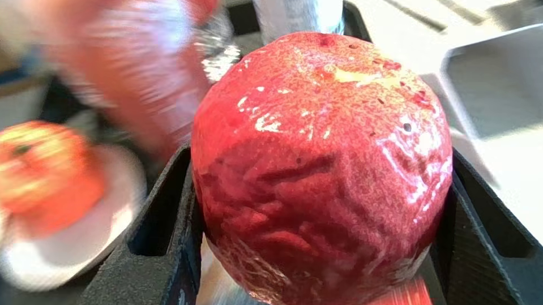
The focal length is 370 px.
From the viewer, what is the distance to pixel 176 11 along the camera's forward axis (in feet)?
0.624

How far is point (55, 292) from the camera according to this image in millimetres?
254

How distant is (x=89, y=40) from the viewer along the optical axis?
0.576 feet

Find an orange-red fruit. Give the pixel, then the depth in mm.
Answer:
(32, 174), 245 mm

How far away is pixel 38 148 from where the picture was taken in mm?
252

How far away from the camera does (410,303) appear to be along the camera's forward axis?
19.7cm

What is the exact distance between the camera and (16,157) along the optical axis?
249 mm

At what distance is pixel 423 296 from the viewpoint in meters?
0.198

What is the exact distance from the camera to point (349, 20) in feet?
1.059

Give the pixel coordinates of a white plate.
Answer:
(69,248)

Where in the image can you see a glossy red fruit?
(319,168)

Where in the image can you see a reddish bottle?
(121, 55)
